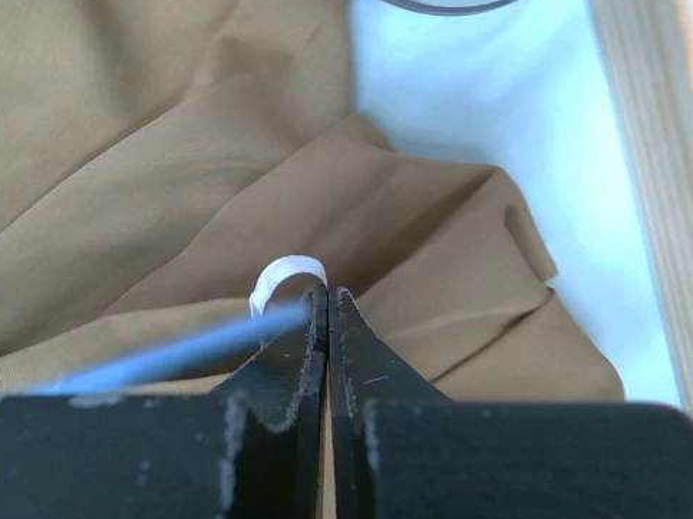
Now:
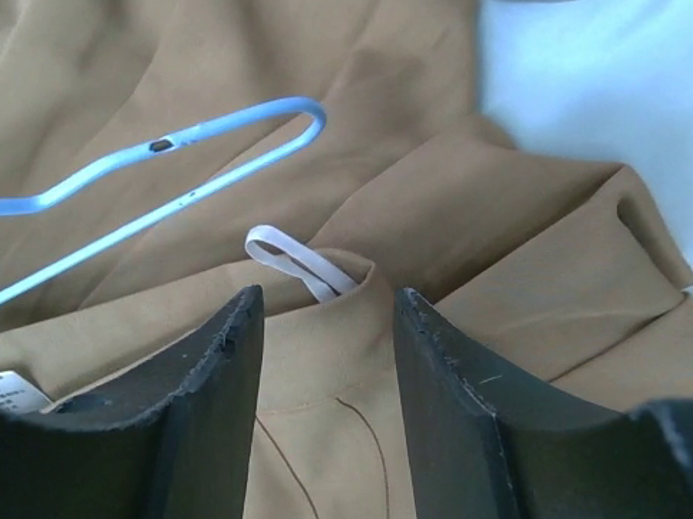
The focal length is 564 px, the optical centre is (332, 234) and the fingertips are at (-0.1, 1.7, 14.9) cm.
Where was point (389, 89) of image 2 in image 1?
[262, 86]
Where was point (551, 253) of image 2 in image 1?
[438, 257]
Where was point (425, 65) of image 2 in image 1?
[298, 61]
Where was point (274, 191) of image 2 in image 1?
[134, 199]
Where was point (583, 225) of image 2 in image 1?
[465, 228]
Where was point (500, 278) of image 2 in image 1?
[394, 286]
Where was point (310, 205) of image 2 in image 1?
[178, 215]
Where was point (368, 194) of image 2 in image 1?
[246, 201]
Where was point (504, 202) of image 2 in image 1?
[388, 207]
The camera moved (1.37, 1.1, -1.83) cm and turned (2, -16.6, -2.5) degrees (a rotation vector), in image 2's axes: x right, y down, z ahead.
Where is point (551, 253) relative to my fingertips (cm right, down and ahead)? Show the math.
Same point in image 1: (438, 257)
Lens distortion: small
Without the rotation = (438, 257) rotated by (-2, 16.6, 2.5) degrees = (621, 289)
Parallax in x = 621 - 551 = 70 px
Pixels from centre = 621 - 332 = 289 px
Depth = (focal length · move right - pixels from centre · move ahead) / parallax = (564 · 1.37 - 289 · (-1.83)) / 70 = (772.68 - (-528.87)) / 70 = 1301.55 / 70 = 18.6 cm
Right of the camera = (x - centre x) · depth / focal length = (551 - 332) · 18.6 / 564 = 7.2 cm
Down from the camera = (y - centre y) · depth / focal length = (253 - 234) · 18.6 / 564 = 0.6 cm
Offset = (right, down, depth) - fingertips = (7.2, 0.6, 18.6) - (-0.1, 1.7, 14.9) = (7.3, -1.1, 3.7) cm
If I closed now, would that point be between the fingertips? no
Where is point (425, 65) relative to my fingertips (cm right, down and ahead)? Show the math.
Same point in image 1: (298, 61)
Lens distortion: small
Without the rotation = (298, 61) rotated by (-2, 16.6, 2.5) degrees = (471, 80)
Parallax in x = 471 - 425 = 46 px
Pixels from centre = 471 - 332 = 139 px
Depth = (focal length · move right - pixels from centre · move ahead) / parallax = (564 · 1.37 - 139 · (-1.83)) / 46 = (772.68 - (-254.37)) / 46 = 1027.05 / 46 = 22.3 cm
Right of the camera = (x - centre x) · depth / focal length = (425 - 332) · 22.3 / 564 = 3.7 cm
Down from the camera = (y - centre y) · depth / focal length = (65 - 234) · 22.3 / 564 = -6.7 cm
Offset = (right, down, depth) - fingertips = (3.7, -6.7, 22.3) - (-0.1, 1.7, 14.9) = (3.8, -8.4, 7.4) cm
If I closed now, would that point be between the fingertips? no
